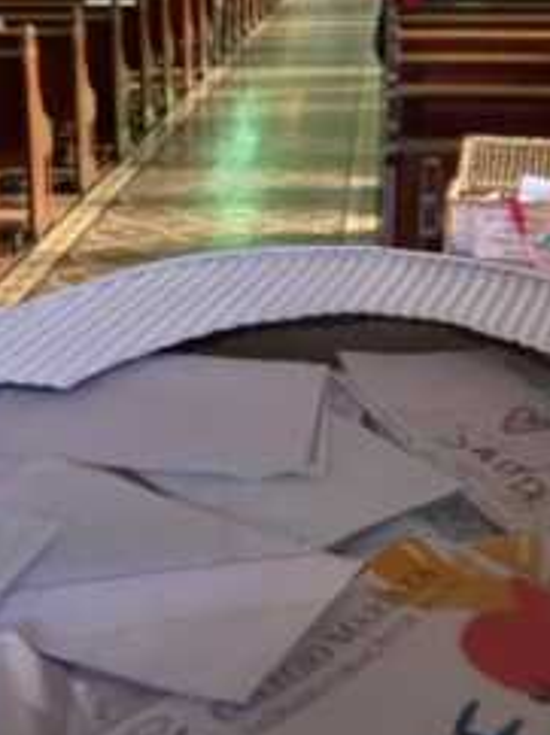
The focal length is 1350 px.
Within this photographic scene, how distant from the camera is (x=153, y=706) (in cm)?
68

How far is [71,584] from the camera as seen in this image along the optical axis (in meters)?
0.78

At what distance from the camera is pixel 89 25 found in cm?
715

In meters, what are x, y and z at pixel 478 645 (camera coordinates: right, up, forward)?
(0.11, -0.14, 0.73)

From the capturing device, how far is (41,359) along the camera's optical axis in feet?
3.50

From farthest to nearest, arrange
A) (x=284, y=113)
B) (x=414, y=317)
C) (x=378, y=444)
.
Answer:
(x=284, y=113), (x=414, y=317), (x=378, y=444)

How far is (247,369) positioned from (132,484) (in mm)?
195

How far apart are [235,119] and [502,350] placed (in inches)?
310

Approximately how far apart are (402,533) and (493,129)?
3697mm

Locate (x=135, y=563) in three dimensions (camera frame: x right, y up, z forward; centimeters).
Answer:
(-8, -11, 80)

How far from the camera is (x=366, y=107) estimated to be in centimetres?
923

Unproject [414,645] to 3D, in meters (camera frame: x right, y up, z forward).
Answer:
(0.07, -0.14, 0.72)

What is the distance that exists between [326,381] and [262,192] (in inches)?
224

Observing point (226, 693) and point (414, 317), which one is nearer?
point (226, 693)

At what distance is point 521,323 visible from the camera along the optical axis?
1.14m

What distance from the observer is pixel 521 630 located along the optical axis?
2.43 feet

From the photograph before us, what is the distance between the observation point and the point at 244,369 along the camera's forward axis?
1066 millimetres

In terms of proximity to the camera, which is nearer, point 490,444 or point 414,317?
point 490,444

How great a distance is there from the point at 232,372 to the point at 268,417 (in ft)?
0.30

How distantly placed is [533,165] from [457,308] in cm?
237

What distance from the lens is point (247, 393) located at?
3.36 ft

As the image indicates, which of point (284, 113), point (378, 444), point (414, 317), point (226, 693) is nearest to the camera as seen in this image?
point (226, 693)
